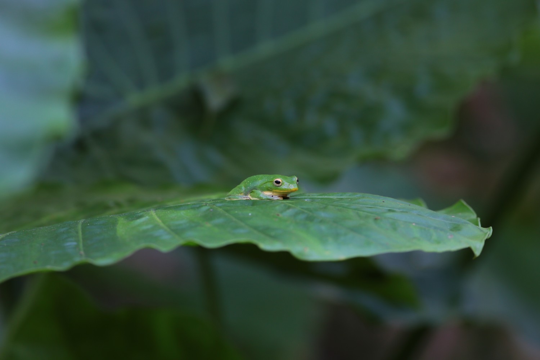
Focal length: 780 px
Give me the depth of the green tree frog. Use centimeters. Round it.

37 centimetres, roughly.

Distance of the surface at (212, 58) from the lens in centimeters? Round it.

About 47 centimetres from the camera.

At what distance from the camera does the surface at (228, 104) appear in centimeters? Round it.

That's 45 centimetres.

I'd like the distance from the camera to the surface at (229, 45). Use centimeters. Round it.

It's about 47 centimetres away.

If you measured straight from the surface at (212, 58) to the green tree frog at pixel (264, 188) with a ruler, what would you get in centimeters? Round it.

Roughly 13 centimetres.

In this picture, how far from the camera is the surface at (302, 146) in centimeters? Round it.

The surface at (302, 146) sits about 44 centimetres away.

